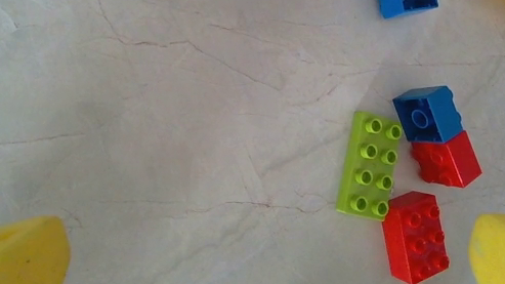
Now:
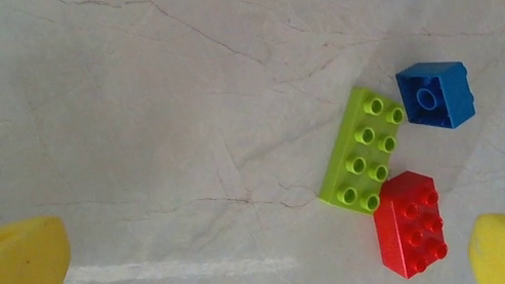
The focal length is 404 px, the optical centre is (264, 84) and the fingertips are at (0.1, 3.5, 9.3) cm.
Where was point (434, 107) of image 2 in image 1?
[427, 125]
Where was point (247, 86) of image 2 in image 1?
[266, 108]
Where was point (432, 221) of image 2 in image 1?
[434, 233]
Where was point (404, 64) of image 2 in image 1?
[399, 90]
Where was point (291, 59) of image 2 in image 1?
[301, 87]
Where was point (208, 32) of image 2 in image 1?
[234, 65]
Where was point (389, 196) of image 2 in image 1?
[396, 208]
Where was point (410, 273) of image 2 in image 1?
[415, 280]
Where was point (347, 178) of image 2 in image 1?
[358, 189]
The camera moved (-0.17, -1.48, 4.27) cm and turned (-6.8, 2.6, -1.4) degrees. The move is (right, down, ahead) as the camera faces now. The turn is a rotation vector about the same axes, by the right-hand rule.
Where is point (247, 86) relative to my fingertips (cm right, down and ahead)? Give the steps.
In image 1: (266, 108)
Lens distortion: small
Corrected for the turn = (266, 108) rotated by (6.8, -2.6, 1.4) degrees = (248, 60)
Disparity in y = 60 - 86 = -26 px
Pixels from centre = 60 - 84 = -24 px
Depth = (focal length * move down - pixels from centre * move ahead) / disparity = (404 * (-1.48) - (-24) * 4.27) / (-26) = (-597.92 - (-102.48)) / (-26) = -495.44 / (-26) = 19.1 cm
Right of the camera = (x - centre x) * depth / focal length = (247 - 264) * 19.1 / 404 = -0.8 cm
Down from the camera = (y - centre y) * depth / focal length = (86 - 84) * 19.1 / 404 = 0.1 cm
From the fingertips = (right, down, depth) - fingertips = (-0.8, 0.1, 19.1) - (0.1, 3.5, 9.3) = (-0.9, -3.4, 9.8) cm
Between the fingers? no
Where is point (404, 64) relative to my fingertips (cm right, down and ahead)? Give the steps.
In image 1: (399, 90)
Lens distortion: small
Corrected for the turn = (399, 90) rotated by (6.8, -2.6, 1.4) degrees = (380, 45)
Disparity in x = 380 - 404 = -24 px
Pixels from centre = 380 - 264 = 116 px
Depth = (focal length * move right - pixels from centre * move ahead) / disparity = (404 * (-0.17) - 116 * 4.27) / (-24) = (-68.68 - 495.32) / (-24) = -564 / (-24) = 23.5 cm
Right of the camera = (x - centre x) * depth / focal length = (404 - 264) * 23.5 / 404 = 8.1 cm
Down from the camera = (y - centre y) * depth / focal length = (64 - 84) * 23.5 / 404 = -1.2 cm
From the fingertips = (right, down, depth) - fingertips = (8.1, -1.2, 23.5) - (0.1, 3.5, 9.3) = (8.0, -4.7, 14.2) cm
Between the fingers? no
